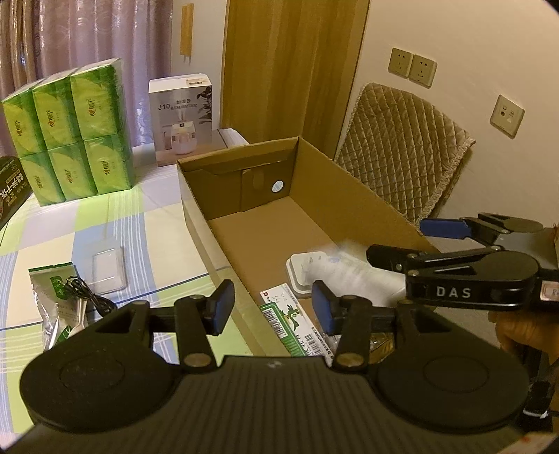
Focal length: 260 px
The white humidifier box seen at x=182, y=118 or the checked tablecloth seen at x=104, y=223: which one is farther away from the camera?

white humidifier box

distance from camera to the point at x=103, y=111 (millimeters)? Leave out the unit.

354

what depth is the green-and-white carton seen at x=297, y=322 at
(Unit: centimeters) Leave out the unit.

33.0

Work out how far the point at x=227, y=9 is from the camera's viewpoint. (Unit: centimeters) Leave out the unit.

48.5

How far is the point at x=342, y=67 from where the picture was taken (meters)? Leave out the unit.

0.785

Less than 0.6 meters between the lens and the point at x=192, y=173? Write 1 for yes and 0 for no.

1

